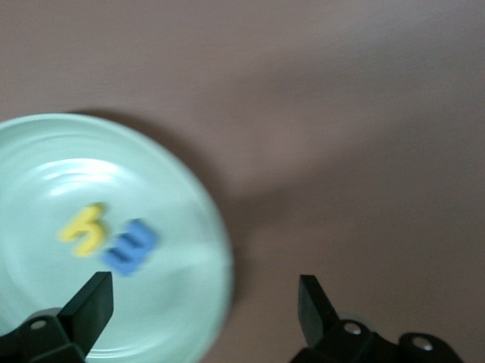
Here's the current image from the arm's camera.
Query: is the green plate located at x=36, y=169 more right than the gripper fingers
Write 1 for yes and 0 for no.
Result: 0
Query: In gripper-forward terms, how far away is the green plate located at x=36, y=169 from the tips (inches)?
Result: roughly 2 in
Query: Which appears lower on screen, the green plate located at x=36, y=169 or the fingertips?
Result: the fingertips
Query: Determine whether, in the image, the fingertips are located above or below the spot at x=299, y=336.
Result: above
